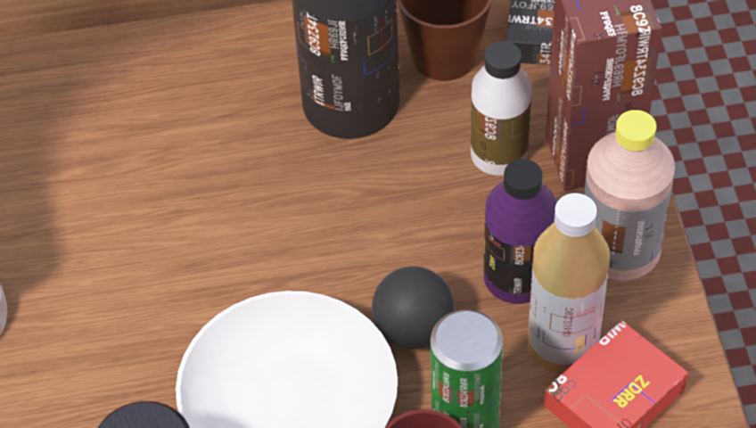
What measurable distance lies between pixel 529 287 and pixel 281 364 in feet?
0.694

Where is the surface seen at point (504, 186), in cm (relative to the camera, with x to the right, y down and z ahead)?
(9.8, -2.1, 143.2)

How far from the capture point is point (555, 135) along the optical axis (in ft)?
5.177

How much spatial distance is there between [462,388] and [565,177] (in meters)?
0.287

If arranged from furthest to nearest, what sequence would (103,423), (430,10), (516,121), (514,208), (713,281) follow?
(713,281) → (430,10) → (516,121) → (514,208) → (103,423)

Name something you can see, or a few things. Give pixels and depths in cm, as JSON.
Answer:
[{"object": "box", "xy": [616, 383], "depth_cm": 144.1}, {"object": "cup", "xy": [444, 43], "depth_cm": 160.9}]

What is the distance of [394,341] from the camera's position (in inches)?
57.90

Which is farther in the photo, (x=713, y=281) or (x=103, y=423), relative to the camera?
(x=713, y=281)

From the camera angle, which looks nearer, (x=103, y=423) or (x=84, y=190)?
(x=103, y=423)

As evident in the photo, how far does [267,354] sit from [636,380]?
0.974ft

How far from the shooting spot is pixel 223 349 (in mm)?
1480

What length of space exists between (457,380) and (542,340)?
13.0 centimetres

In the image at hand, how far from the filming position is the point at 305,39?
154.4 centimetres

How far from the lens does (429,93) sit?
165.7 cm

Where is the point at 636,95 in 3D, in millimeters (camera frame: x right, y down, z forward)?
(211, -96, 1501)

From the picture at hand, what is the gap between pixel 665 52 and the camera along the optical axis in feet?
8.149

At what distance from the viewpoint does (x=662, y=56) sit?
8.134ft

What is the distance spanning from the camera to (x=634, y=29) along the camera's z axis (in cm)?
143.8
